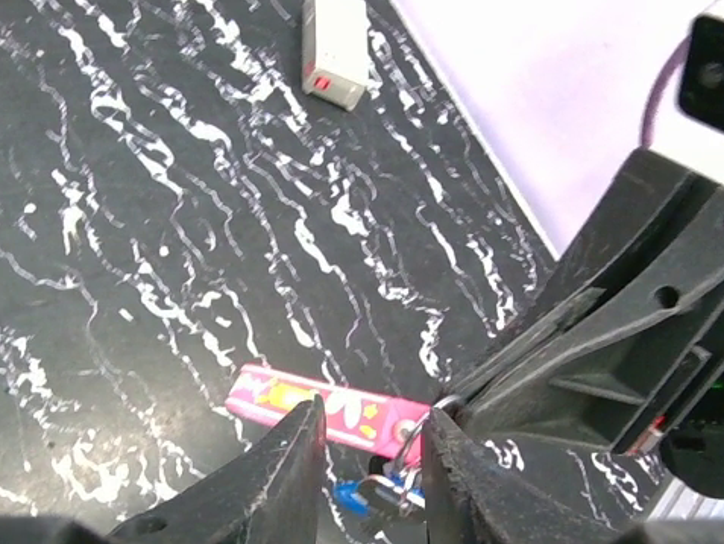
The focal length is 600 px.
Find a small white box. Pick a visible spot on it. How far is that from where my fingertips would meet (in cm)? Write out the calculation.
Where the fingertips would meet: at (370, 420), depth ≈ 14.9 cm
Small white box: at (336, 14), depth ≈ 57.7 cm
Forward = object depth − fingertip depth = 57.7 − 14.9 = 42.8 cm
Right of the fingertips ≈ -3.9 cm
Down from the fingertips ≈ -34.1 cm
Straight-line distance = √(forward² + right² + down²) = √(42.8² + (-3.9)² + (-34.1)²) = 54.9 cm
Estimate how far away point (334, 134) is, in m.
0.572
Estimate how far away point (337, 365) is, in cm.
48.9
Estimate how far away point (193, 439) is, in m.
0.408
